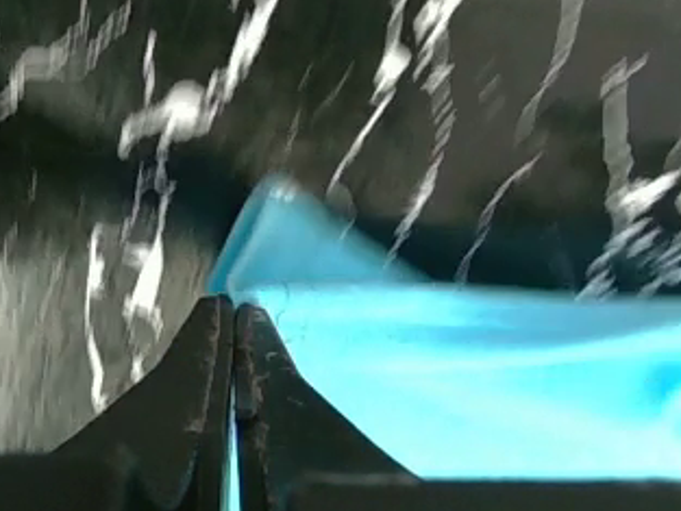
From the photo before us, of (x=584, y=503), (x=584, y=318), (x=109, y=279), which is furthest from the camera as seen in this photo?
(x=584, y=318)

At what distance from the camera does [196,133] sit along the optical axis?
187 mm

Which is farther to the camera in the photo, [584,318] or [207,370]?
[584,318]

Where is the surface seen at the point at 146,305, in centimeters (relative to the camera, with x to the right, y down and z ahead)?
(-4.5, 1.2, 19.4)

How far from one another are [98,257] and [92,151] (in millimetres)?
24

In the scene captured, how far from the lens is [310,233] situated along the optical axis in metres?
0.21

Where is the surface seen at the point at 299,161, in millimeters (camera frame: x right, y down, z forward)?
(-10, -23, 204)

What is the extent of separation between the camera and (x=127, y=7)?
0.554 feet

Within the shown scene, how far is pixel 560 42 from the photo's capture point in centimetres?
23.9

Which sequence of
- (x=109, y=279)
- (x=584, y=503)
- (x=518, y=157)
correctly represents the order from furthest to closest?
1. (x=518, y=157)
2. (x=109, y=279)
3. (x=584, y=503)

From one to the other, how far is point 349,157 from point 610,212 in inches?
4.02

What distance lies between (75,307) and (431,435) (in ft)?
0.38

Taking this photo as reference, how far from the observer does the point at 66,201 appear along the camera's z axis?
175 millimetres

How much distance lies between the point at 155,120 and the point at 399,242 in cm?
7.8

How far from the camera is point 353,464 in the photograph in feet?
0.27

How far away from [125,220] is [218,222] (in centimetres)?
2.3

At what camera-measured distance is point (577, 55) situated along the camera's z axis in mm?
244

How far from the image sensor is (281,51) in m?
0.19

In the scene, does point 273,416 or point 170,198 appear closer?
point 273,416

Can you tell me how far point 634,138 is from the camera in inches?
10.57

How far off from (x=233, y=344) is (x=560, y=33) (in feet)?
0.52

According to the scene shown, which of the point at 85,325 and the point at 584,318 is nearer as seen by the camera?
the point at 85,325

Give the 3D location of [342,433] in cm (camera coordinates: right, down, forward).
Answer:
(0.0, 1.8, 9.0)
